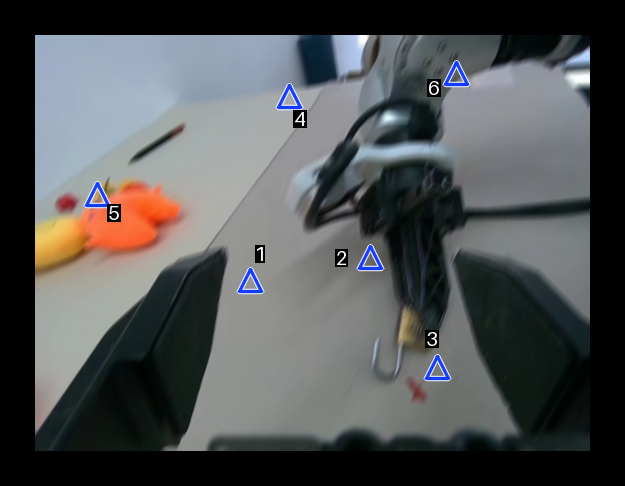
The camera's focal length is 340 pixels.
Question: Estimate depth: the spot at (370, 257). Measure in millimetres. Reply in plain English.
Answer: It's roughly 290 millimetres from the lens.

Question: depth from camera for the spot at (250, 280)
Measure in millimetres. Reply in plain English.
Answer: Maybe 307 millimetres.

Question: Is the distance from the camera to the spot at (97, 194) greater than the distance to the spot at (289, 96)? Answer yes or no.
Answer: no

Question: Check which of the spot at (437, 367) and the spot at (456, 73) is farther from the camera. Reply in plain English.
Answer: The spot at (456, 73), by depth.

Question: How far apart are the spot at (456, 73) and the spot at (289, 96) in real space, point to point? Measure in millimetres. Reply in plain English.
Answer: Looks like 525 millimetres.

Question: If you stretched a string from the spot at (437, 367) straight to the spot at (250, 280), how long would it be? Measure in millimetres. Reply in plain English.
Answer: Best guess: 171 millimetres.

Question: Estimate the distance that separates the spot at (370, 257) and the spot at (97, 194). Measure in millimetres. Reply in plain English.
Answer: Around 418 millimetres.

